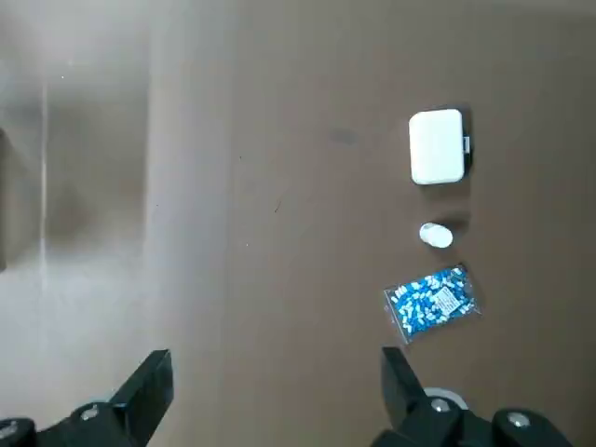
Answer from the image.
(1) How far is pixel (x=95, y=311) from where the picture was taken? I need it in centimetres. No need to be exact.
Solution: ~60cm
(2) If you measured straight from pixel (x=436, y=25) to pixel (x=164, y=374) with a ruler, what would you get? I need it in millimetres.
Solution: ~610mm
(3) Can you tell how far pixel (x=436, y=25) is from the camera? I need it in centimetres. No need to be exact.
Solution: ~55cm
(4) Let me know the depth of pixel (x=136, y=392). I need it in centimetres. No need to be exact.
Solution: ~11cm
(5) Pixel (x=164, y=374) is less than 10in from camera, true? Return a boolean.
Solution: True
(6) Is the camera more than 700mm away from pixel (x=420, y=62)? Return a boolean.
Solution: False
